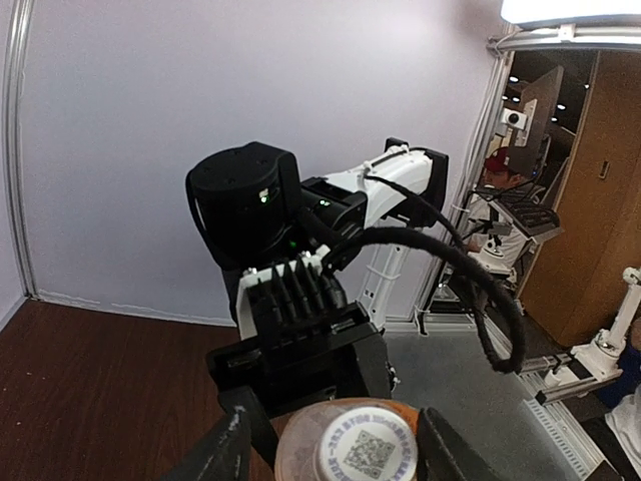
finger-to-white cap gap: 1.4 cm
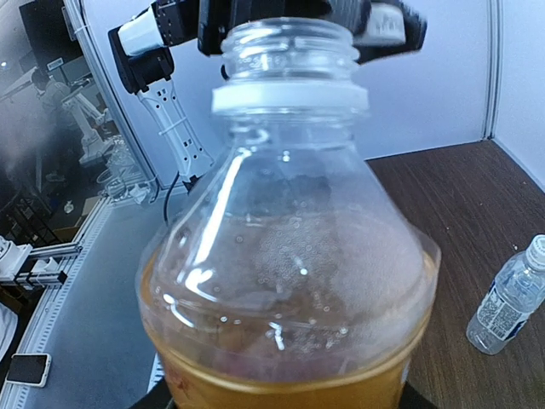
finger-to-bottle near (515,294) gap: 27.9 cm
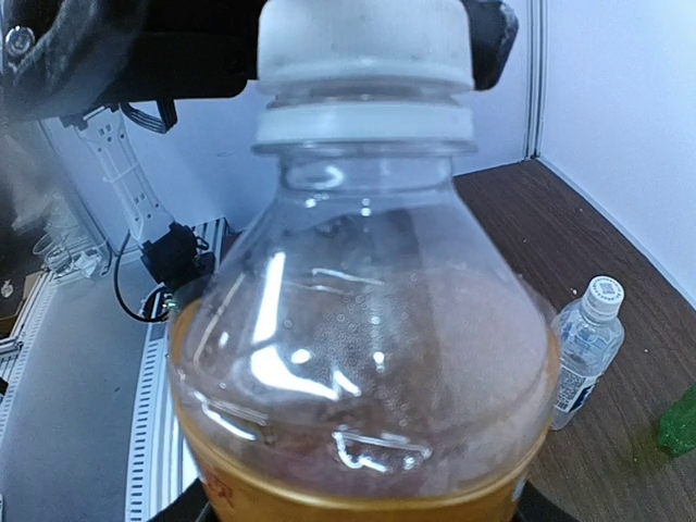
finger-to-white cap near (603,299) gap: 22.4 cm
